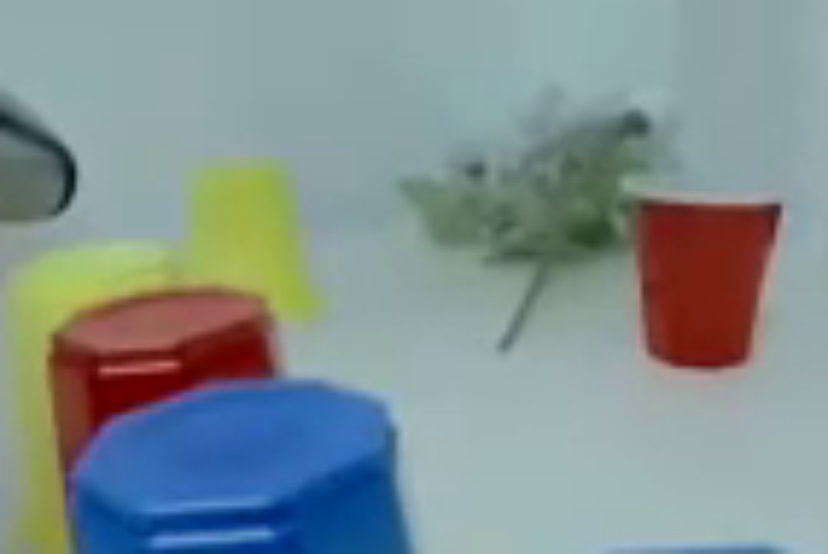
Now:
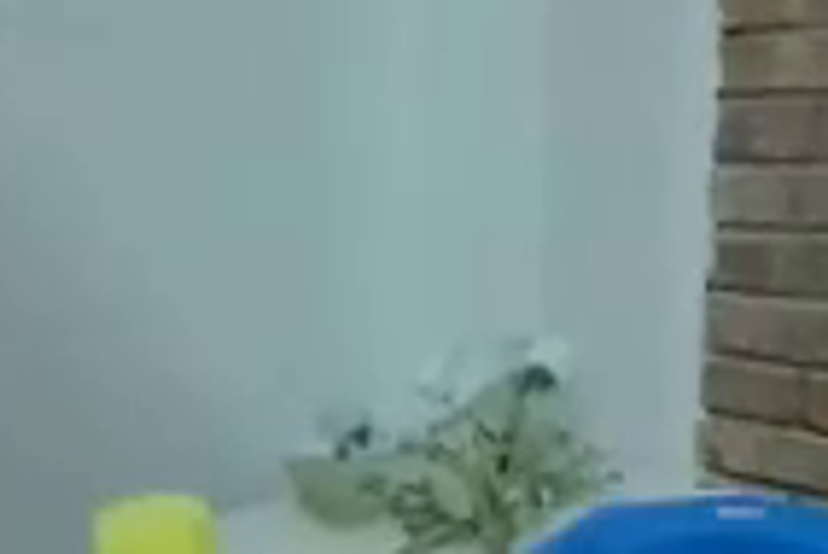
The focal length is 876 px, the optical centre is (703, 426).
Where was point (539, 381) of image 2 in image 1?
[635, 125]
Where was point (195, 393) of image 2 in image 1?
[352, 143]
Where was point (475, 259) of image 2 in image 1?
[615, 36]
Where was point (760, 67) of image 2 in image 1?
out of view
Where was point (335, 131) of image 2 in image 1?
out of view
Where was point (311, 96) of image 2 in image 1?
out of view
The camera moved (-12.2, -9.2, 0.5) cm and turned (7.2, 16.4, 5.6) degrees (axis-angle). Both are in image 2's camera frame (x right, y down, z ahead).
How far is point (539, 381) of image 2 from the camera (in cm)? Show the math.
Match in image 1: (635, 125)
Lens distortion: too large to triangulate
Estimated depth ~ 55.1 cm
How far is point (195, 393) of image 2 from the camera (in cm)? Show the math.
Match in image 1: (352, 143)
Lens distortion: too large to triangulate
Estimated depth ~ 58.2 cm
